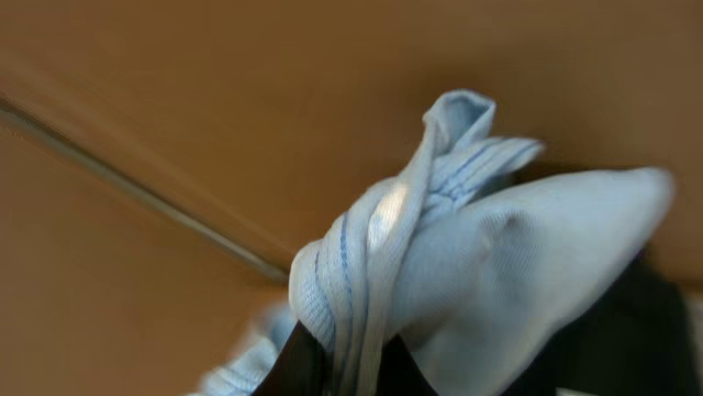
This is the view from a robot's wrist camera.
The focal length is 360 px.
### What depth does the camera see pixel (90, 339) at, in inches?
Maybe 13.4 in.

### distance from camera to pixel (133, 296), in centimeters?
I'd estimate 36.3 cm.

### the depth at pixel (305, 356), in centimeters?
About 6.6 cm.

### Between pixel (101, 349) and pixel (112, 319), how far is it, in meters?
My estimate is 0.028 m.

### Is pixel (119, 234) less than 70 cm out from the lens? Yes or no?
yes

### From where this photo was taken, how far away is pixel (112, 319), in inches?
Its depth is about 13.8 in.

